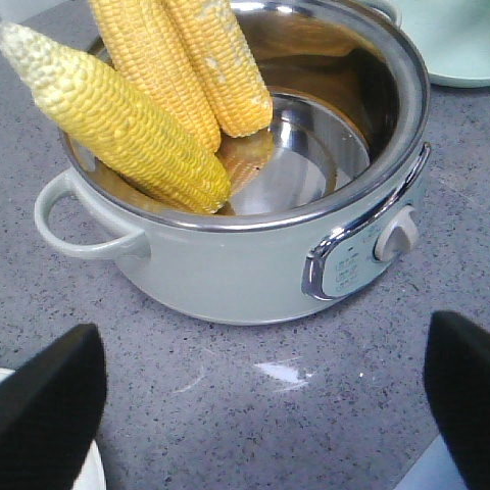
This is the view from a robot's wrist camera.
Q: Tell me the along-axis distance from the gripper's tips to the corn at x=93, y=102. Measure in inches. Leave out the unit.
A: 6.3
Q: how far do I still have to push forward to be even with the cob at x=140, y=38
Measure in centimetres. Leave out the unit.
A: 25.3
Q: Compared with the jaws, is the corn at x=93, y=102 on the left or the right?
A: left
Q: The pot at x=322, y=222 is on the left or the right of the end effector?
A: right
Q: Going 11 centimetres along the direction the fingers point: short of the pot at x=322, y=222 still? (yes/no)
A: Yes
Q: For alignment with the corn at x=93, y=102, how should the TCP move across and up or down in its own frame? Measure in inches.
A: left 3.3, up 1.4
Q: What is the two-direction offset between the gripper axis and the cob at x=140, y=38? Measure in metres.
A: left 0.077, up 0.063
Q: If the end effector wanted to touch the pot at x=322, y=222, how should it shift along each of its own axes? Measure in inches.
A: right 1.3, down 1.0, forward 5.9
